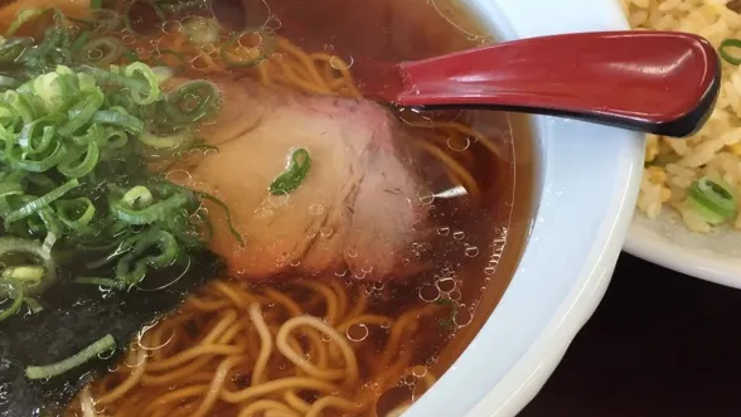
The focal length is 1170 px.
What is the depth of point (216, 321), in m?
0.261
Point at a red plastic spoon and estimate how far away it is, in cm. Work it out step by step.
Position in the image: (566, 79)
Opposite edges: (357, 77), (720, 79)
Size in pixels = sqrt((720 - 357)^2 + (79 - 77)^2) = 363 px
Actual size: about 7.1 cm
Distance = focal length * actual size / size in pixels = 1170 * 7.1 / 363 = 22.9 cm
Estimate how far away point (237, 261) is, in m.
0.269
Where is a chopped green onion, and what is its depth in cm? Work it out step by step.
Position in the image: (73, 359)
Opposite edges: (29, 378), (115, 342)
Size in pixels = sqrt((115 - 29)^2 + (378 - 342)^2) = 93 px
Actual size: about 2.0 cm
Distance = focal length * actual size / size in pixels = 1170 * 2.0 / 93 = 25.2 cm
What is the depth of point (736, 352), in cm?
27.4
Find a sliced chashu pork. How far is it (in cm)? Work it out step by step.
Position in the image: (330, 194)
Opposite edges: (204, 134), (421, 234)
Size in pixels = sqrt((421 - 204)^2 + (234 - 134)^2) = 239 px
Actual size: about 5.8 cm
Distance = focal length * actual size / size in pixels = 1170 * 5.8 / 239 = 28.4 cm
